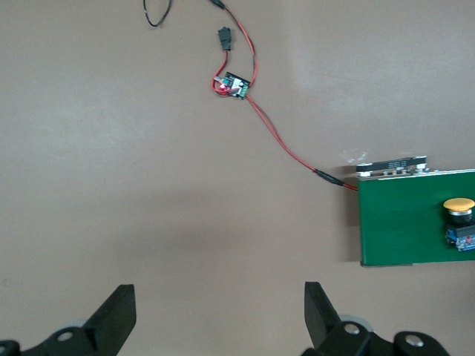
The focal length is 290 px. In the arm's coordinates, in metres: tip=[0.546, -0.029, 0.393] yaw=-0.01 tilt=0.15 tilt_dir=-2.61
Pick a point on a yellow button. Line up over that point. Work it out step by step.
Yellow button: pixel (459, 204)
Going straight down, the gripper lands at: (261, 178)
Error right in the image ≈ 0.309 m
Error up in the image ≈ -0.026 m
Image right, in the arm's axes = (cos(yaw), sin(yaw)) = (cos(-0.01), sin(-0.01)) = (1.000, -0.010)
Image up, in the arm's axes = (-sin(yaw), cos(yaw)) = (0.010, 1.000)
Move = error right × image right + error up × image up = 0.309 × (1.000, -0.010) + (-0.026) × (0.010, 1.000) = (0.309, -0.029) m
New position = tip + move = (0.546, -0.029) + (0.309, -0.029) = (0.855, -0.058) m
Distance to move = √(0.309² + (-0.029)²) = 0.310 m
Lined up to begin with (within 0.02 m)? 0.310 ≥ 0.02, so no
